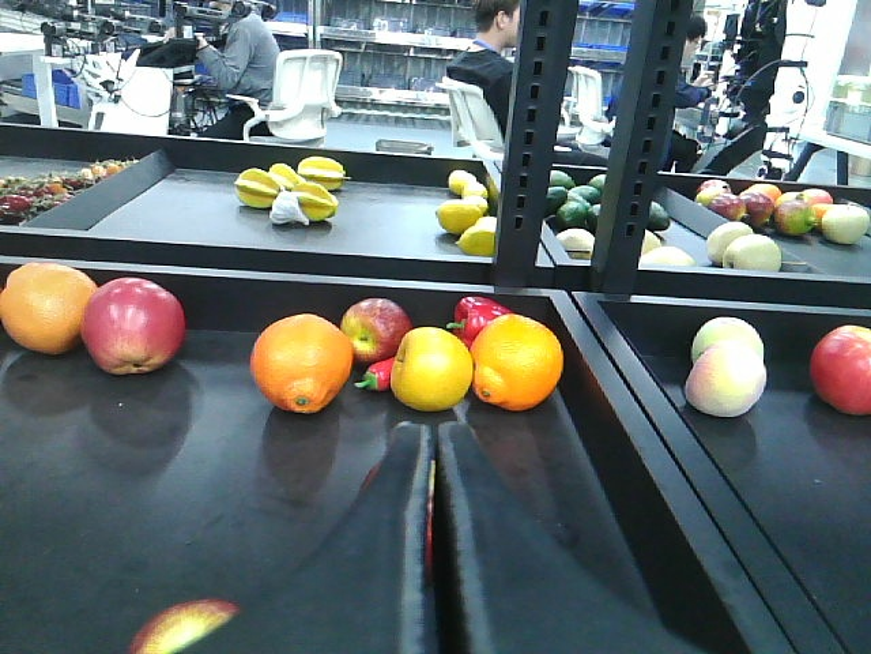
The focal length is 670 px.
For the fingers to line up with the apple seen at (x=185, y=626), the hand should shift 118 millimetres to the left.
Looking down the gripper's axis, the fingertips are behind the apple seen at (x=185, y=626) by 149 millimetres.
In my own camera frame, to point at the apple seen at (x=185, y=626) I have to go down.
